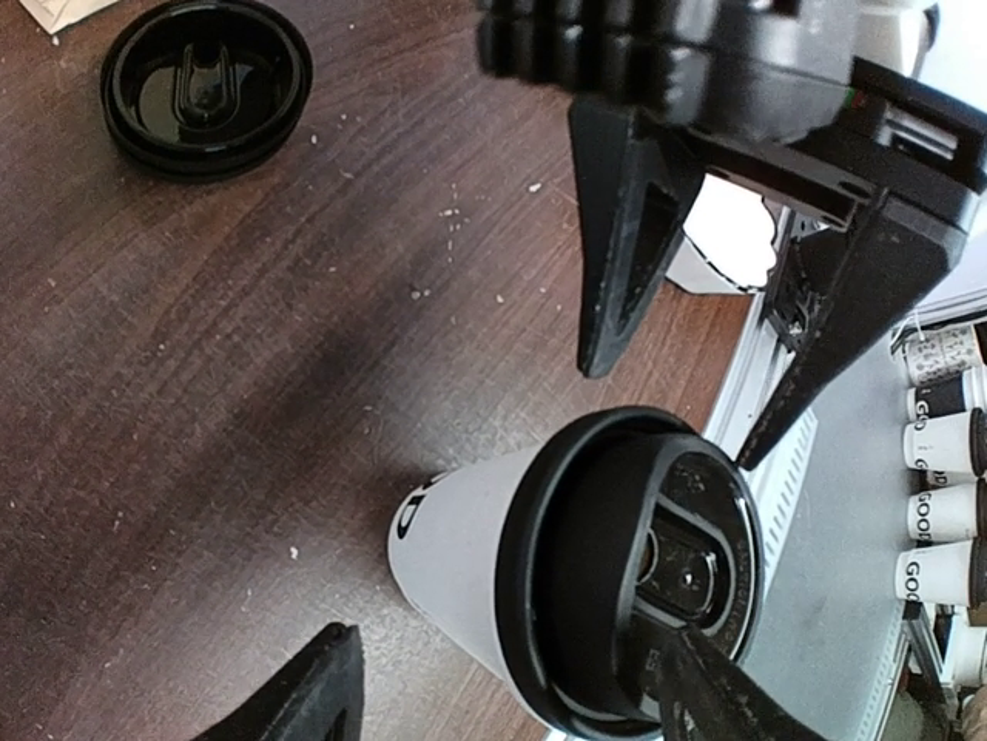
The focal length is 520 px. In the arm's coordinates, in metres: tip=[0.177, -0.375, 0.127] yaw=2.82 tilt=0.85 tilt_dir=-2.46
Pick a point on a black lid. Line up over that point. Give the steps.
Black lid: at (207, 77)
Spot straight below the gripper: (501, 650)
Error right in the image ≈ -0.099 m
Error up in the image ≈ 0.198 m
Image right, in the arm's axes = (cos(yaw), sin(yaw)) = (cos(2.82), sin(2.82)) = (-0.949, 0.316)
Image up, in the arm's axes = (-sin(yaw), cos(yaw)) = (-0.316, -0.949)
Move = error right × image right + error up × image up = -0.099 × (-0.949, 0.316) + 0.198 × (-0.316, -0.949) = (0.031, -0.219) m
Target = tip + move = (0.177, -0.375) + (0.031, -0.219) = (0.208, -0.594) m
Length of the move = √(0.031² + (-0.219)²) = 0.221 m
Lined up to begin with (within 0.02 m)? 0.221 ≥ 0.02, so no
